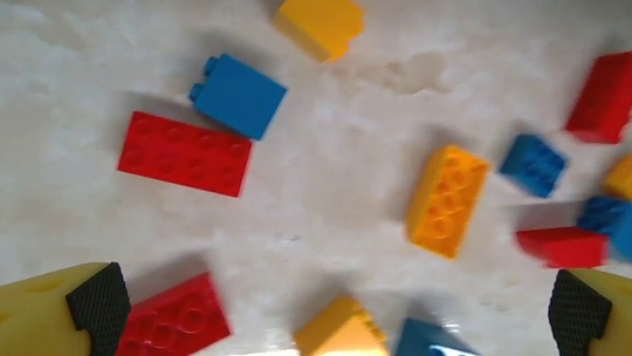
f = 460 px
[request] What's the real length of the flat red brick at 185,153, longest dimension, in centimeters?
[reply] about 6.3 cm
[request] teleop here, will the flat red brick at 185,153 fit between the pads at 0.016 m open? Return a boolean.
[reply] false
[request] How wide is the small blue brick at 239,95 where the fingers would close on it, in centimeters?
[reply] about 4.0 cm
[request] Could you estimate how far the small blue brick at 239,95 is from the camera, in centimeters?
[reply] about 23.5 cm
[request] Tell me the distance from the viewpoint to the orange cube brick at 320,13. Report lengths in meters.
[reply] about 0.248 m
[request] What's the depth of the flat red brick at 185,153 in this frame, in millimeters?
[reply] about 238 mm
